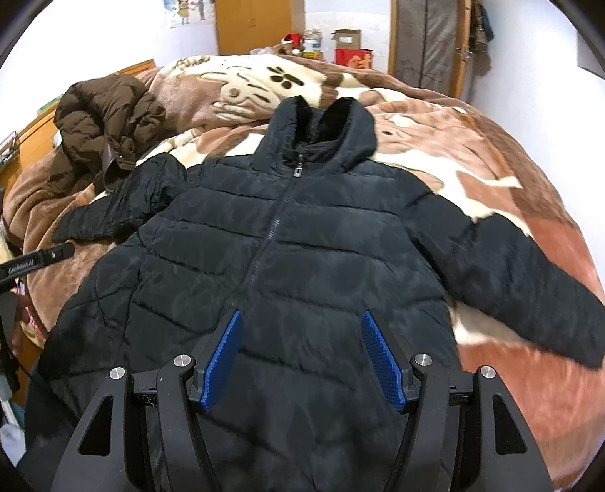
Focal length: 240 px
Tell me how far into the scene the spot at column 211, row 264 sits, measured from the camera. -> about 288 mm
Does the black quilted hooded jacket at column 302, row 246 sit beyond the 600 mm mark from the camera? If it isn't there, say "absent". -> nope
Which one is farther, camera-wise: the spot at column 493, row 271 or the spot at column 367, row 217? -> the spot at column 367, row 217
